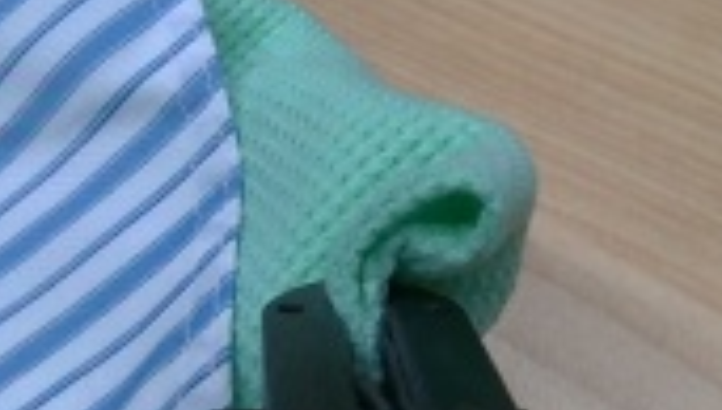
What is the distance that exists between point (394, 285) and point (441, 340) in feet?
0.04

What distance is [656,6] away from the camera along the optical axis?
195mm

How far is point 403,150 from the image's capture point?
95mm

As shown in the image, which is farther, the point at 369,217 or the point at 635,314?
the point at 635,314

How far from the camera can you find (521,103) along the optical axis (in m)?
0.18

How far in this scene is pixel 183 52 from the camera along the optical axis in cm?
13.1

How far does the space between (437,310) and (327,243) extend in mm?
13

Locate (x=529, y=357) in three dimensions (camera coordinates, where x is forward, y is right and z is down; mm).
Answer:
(150, 27, 25)

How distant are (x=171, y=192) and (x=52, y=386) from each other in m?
0.03

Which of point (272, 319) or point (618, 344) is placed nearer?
point (272, 319)

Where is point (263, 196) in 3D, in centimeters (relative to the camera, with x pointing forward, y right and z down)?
(11.4, -1.2, -0.1)

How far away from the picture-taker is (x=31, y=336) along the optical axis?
0.12 metres

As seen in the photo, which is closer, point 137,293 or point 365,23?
point 137,293

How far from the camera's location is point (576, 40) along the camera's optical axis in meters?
0.19

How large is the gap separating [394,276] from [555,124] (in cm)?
9.0

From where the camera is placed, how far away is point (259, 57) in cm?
13.2

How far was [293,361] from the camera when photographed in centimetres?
8.5
